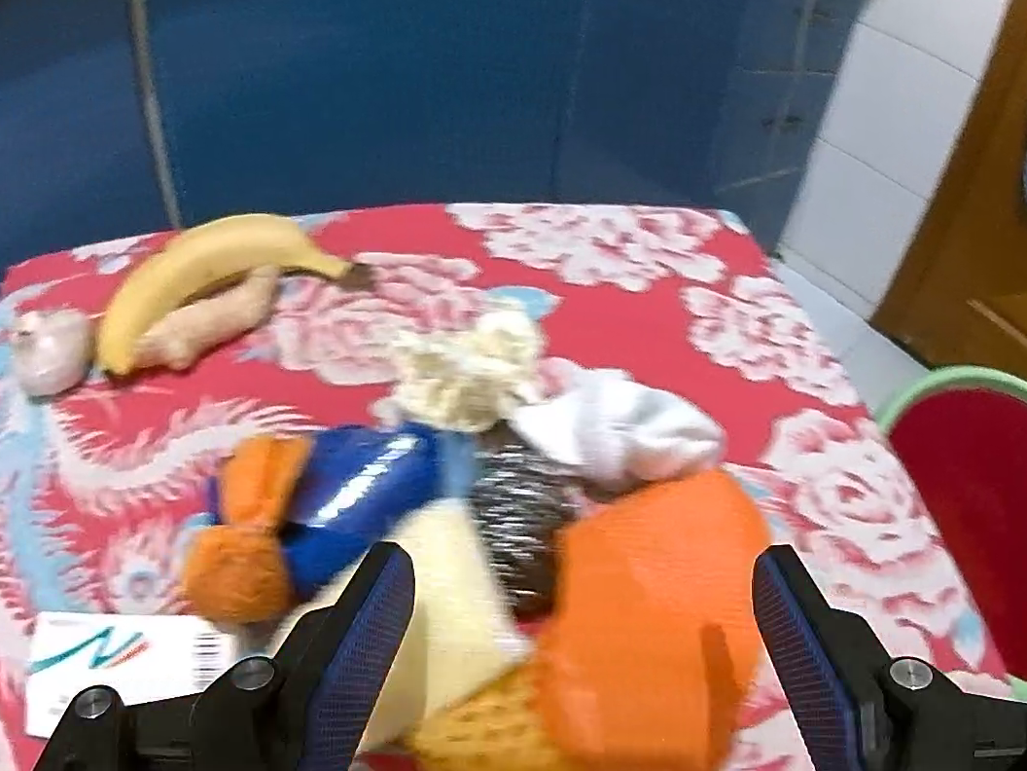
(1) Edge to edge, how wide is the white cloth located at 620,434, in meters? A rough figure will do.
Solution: approx. 0.04 m
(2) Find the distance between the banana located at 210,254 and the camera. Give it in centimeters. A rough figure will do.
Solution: approx. 28 cm
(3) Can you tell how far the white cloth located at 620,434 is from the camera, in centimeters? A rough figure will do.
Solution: approx. 22 cm
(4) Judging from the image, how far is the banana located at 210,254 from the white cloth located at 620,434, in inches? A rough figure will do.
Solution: approx. 10 in
